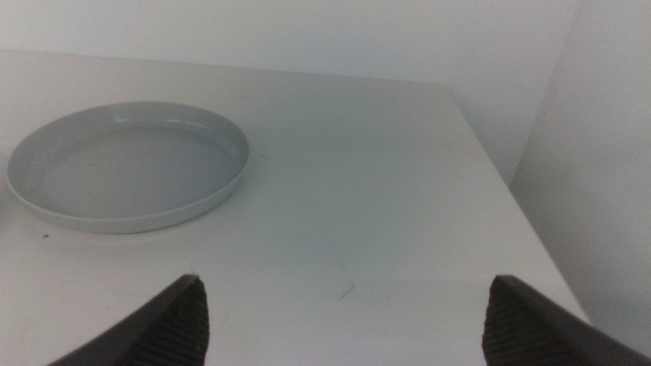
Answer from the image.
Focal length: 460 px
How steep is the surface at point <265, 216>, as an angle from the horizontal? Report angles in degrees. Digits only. 0
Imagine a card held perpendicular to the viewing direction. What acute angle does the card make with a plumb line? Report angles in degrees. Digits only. 35
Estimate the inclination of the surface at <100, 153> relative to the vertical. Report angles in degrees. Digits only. 89
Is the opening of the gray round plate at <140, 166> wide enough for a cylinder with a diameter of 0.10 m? yes
